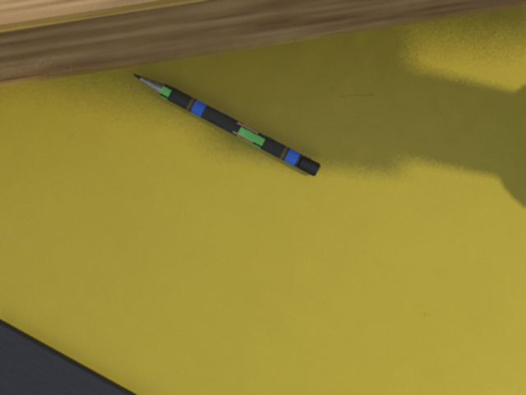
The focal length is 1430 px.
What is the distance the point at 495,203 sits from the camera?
0.871 meters

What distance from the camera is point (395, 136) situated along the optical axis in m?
0.874

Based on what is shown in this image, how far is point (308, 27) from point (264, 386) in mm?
218

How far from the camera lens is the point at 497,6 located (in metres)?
0.863

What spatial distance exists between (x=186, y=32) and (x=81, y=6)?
0.164 m

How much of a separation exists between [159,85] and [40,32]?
0.255ft

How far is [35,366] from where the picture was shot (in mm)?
851

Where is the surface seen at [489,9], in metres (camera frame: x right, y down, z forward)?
(0.138, -0.114, 0.870)

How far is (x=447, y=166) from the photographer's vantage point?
2.863 ft

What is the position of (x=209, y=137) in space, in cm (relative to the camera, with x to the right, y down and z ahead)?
(-3.2, -3.6, 87.3)

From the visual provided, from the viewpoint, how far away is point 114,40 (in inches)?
33.83

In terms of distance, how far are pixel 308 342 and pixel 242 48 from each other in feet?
0.602

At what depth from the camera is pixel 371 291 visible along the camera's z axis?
2.845 ft

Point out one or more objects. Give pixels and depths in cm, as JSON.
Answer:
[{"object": "pen", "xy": [233, 126], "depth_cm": 86.5}]

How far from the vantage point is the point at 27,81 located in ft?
2.860
